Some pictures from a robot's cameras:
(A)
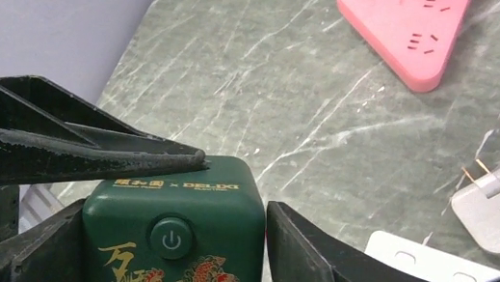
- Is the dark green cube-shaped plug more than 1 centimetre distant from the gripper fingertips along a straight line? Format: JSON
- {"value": true}
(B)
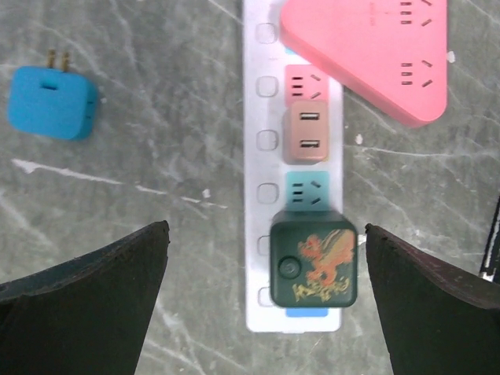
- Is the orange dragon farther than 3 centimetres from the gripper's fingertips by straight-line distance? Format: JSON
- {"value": true}
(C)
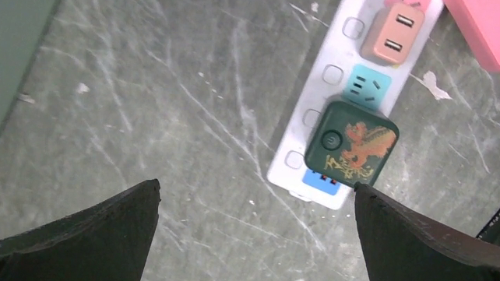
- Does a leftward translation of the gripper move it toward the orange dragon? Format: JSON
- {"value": false}
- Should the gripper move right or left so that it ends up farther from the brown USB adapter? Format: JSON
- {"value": "left"}
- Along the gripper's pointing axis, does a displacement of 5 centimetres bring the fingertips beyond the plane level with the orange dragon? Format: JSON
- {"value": false}
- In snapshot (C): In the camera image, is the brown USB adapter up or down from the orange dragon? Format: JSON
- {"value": "up"}
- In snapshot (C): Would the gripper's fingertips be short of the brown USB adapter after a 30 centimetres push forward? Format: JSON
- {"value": false}
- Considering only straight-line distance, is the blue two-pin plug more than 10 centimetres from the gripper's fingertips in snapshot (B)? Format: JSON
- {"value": true}
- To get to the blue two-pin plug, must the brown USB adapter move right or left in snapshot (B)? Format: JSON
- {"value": "left"}
